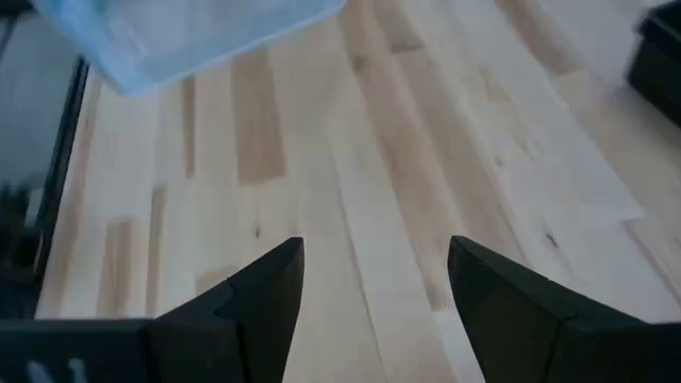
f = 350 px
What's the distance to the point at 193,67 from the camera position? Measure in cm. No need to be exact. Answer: 42 cm.
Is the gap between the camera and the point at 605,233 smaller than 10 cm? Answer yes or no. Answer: No.
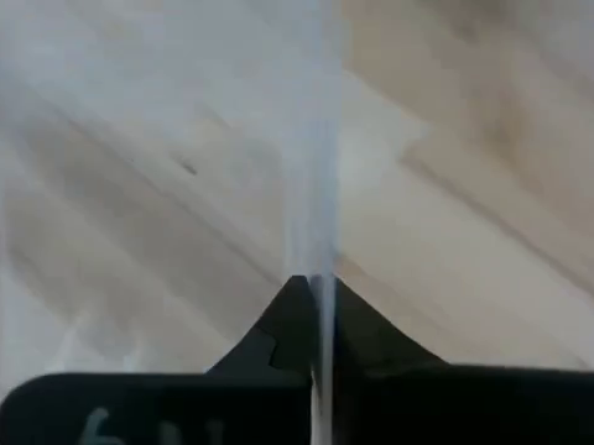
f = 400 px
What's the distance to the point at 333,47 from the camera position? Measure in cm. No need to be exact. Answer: 19 cm.
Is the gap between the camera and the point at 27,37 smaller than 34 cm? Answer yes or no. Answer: Yes.
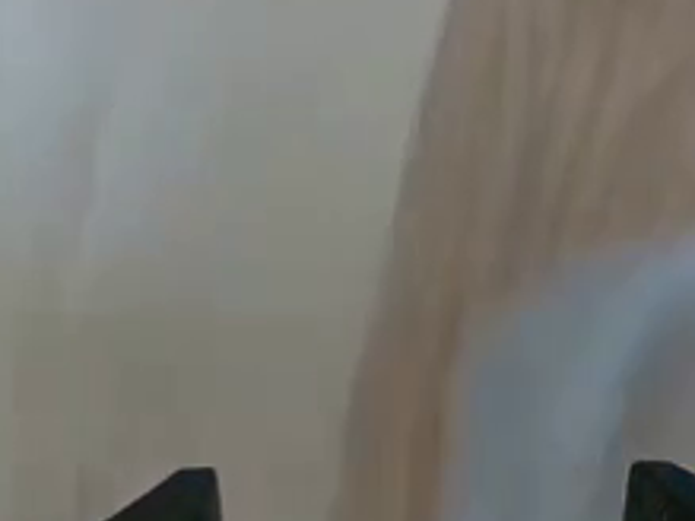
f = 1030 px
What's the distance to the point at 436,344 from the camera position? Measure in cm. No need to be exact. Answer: 17 cm.
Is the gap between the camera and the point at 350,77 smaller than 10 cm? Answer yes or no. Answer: No.
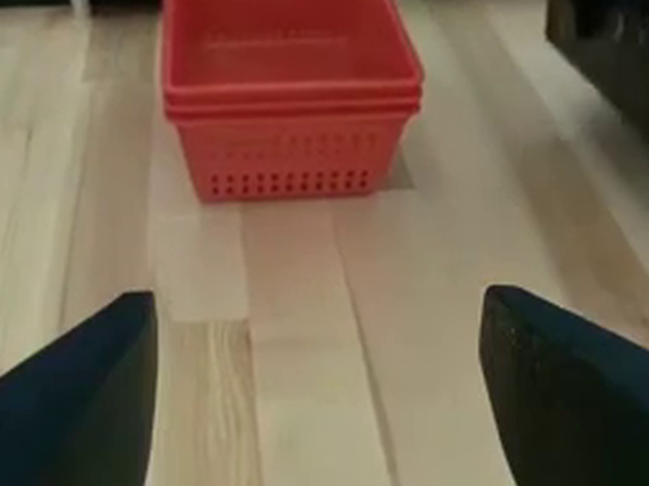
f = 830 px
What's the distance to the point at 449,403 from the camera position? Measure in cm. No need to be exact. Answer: 32 cm.
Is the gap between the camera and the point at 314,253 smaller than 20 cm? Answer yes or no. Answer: No.
